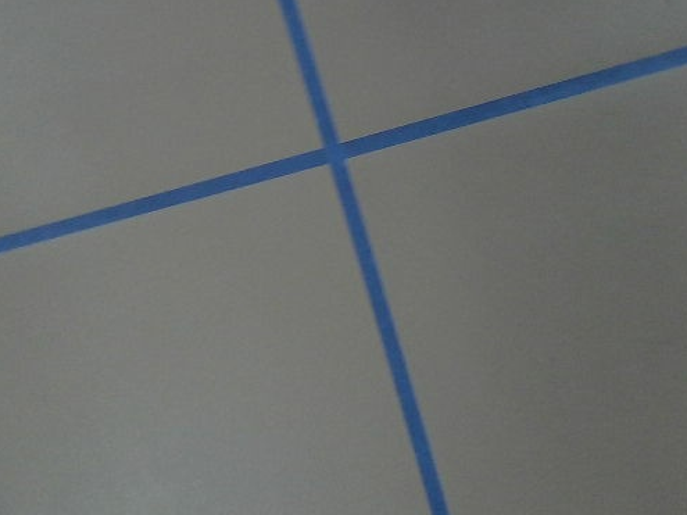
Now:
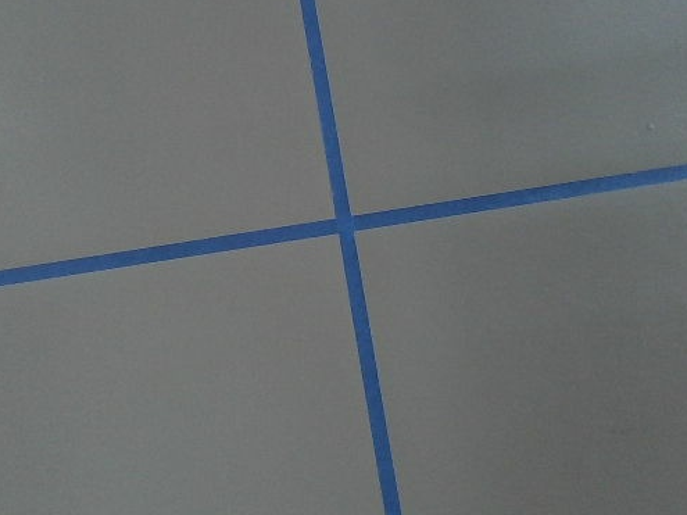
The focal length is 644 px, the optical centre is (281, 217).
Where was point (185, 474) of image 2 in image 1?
[271, 360]
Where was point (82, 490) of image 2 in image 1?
[171, 376]
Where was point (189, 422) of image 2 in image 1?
[273, 311]
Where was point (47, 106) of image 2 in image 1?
out of view
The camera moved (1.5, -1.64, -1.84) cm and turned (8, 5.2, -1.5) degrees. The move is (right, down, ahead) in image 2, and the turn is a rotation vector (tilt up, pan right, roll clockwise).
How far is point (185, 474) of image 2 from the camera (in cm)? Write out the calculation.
Match in image 1: (271, 360)
Lens distortion: small
Corrected for the turn = (271, 360) rotated by (-8, -5.2, 1.5) degrees = (205, 458)
Parallax in x = 205 - 185 = 20 px
Pixels from centre = 205 - 281 = -76 px
Depth = (focal length * move right - pixels from centre * move ahead) / parallax = (644 * 1.5 - (-76) * (-1.84)) / 20 = (966 - 139.84) / 20 = 826.16 / 20 = 41.3 cm
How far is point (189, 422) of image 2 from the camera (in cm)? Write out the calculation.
Match in image 1: (273, 311)
Lens distortion: small
Corrected for the turn = (273, 311) rotated by (-8, -5.2, 1.5) degrees = (209, 405)
Parallax in x = 209 - 189 = 20 px
Pixels from centre = 209 - 281 = -72 px
Depth = (focal length * move right - pixels from centre * move ahead) / parallax = (644 * 1.5 - (-72) * (-1.84)) / 20 = (966 - 132.48) / 20 = 833.52 / 20 = 41.7 cm
